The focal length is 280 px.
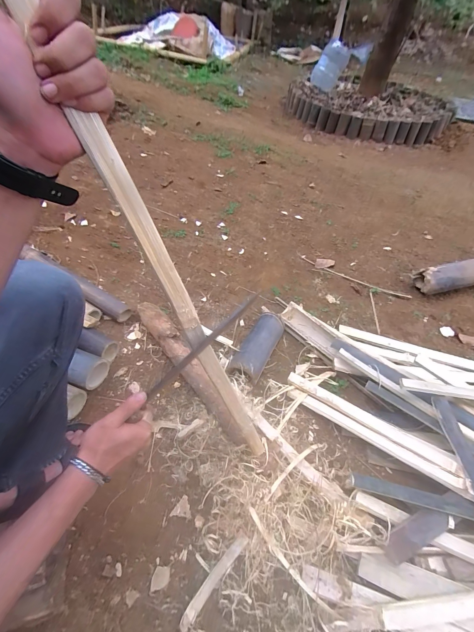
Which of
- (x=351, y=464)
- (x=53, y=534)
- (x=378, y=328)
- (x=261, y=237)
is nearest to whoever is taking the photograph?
(x=53, y=534)

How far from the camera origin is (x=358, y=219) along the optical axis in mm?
1465

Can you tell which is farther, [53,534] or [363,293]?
[363,293]

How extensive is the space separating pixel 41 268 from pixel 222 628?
661 mm

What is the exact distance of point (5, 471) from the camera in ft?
1.503

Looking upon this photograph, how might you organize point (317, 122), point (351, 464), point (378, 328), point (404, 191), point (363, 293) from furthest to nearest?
point (317, 122) → point (404, 191) → point (363, 293) → point (378, 328) → point (351, 464)

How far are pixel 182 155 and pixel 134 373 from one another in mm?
1587

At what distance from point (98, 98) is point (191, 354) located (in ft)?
0.980

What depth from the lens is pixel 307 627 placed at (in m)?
0.492

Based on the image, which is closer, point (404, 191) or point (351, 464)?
point (351, 464)

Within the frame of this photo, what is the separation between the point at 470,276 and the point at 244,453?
1.075m

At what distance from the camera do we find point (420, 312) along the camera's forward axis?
106.0 centimetres

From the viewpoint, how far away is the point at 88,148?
25.2 centimetres

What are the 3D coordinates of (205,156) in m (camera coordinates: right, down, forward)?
(-0.204, -1.038, 1.832)

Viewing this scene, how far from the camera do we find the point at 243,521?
0.572 meters

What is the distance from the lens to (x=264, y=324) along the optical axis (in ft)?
2.869

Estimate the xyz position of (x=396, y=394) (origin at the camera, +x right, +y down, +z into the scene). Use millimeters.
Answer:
(416, 206, 735)

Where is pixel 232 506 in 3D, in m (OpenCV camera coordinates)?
(-0.009, 0.393, 0.581)

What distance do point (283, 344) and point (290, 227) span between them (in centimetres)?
70.7

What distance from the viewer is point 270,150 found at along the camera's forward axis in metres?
1.936

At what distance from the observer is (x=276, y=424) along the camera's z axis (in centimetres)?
72.9

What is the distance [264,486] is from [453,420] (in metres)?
0.469

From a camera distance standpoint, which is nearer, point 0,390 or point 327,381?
point 0,390
